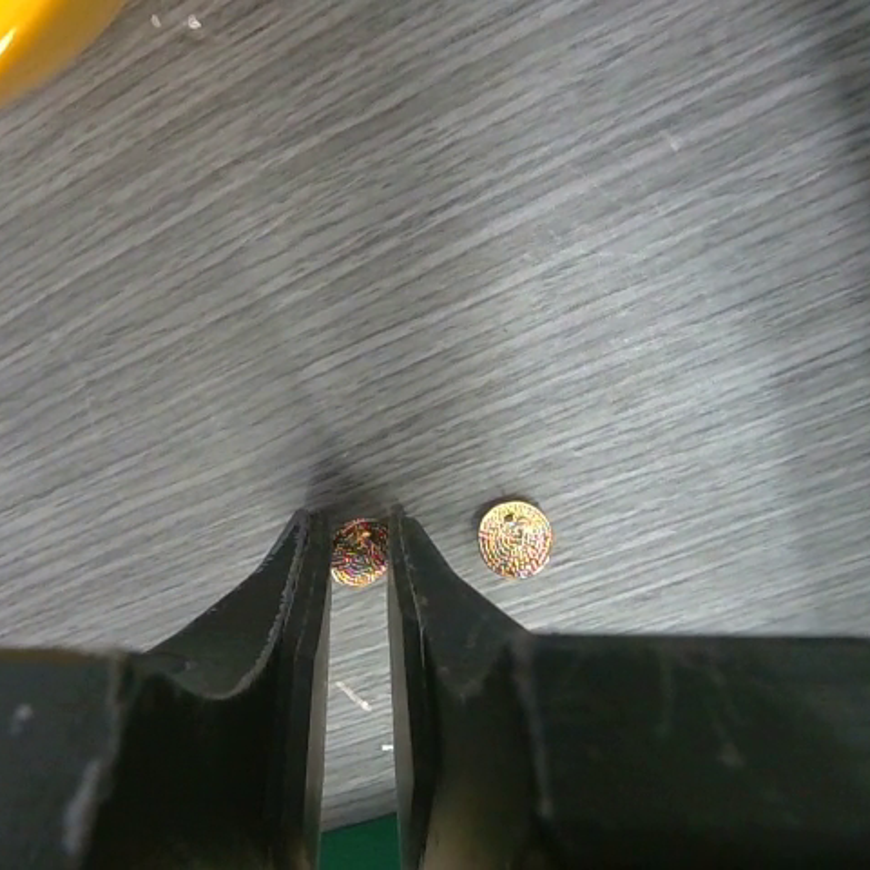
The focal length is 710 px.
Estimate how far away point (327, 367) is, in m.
0.140
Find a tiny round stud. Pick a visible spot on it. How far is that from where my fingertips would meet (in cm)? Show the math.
Where the fingertips would meet: at (357, 526), depth ≈ 14.9 cm
Tiny round stud: at (513, 533), depth ≈ 14.4 cm
Forward = object depth - fingertip depth = 14.4 - 14.9 = -0.5 cm
Right of the fingertips ≈ 3.2 cm
Down from the fingertips ≈ 0.1 cm
Straight-line distance = sqrt(forward^2 + right^2 + down^2) = sqrt((-0.5)^2 + 3.2^2 + 0.1^2) = 3.2 cm
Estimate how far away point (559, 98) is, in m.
0.118
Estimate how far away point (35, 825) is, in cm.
2.9
